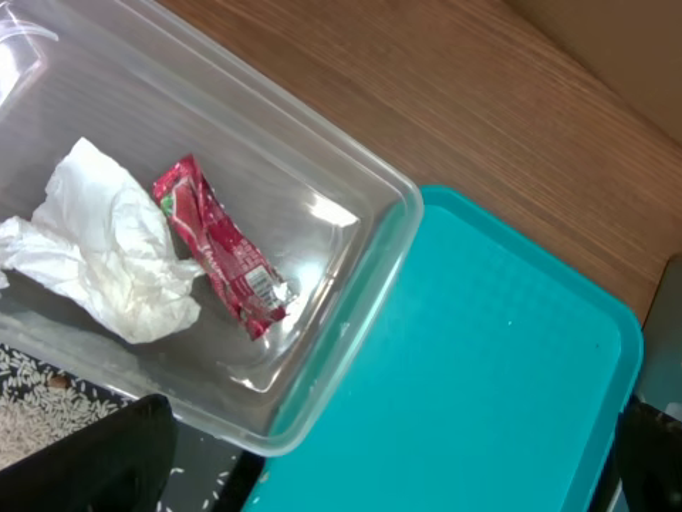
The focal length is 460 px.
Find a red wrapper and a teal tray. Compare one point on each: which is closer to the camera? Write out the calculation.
Red wrapper: pixel (249, 286), depth ≈ 32.1 cm
Teal tray: pixel (463, 425), depth ≈ 40.7 cm
Compare the depths: 32.1 < 40.7
Answer: red wrapper
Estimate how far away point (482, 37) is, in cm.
44.1
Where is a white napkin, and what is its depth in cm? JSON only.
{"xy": [91, 248], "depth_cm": 28.6}
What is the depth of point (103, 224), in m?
0.29
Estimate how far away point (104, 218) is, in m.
0.30
